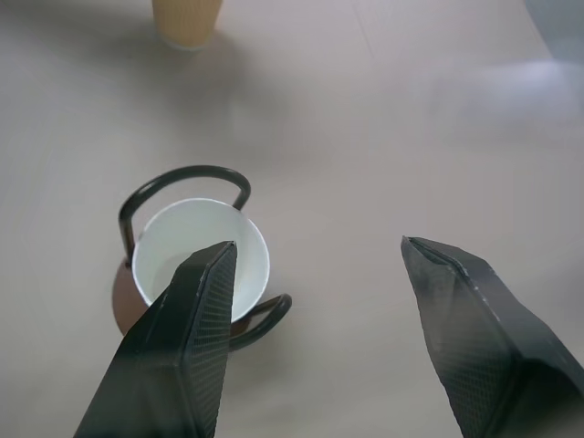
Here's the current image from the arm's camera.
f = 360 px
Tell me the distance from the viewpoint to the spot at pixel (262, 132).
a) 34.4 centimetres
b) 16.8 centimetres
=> a
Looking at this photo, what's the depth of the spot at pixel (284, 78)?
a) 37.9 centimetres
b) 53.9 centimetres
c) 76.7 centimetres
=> a
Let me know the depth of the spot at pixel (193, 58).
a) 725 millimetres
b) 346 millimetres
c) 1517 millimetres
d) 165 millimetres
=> b
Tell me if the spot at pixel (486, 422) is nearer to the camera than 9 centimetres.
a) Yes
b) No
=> a
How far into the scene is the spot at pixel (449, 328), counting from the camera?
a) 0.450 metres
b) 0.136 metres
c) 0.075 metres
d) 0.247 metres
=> c
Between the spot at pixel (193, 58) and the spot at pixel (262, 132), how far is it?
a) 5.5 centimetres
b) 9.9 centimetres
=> b
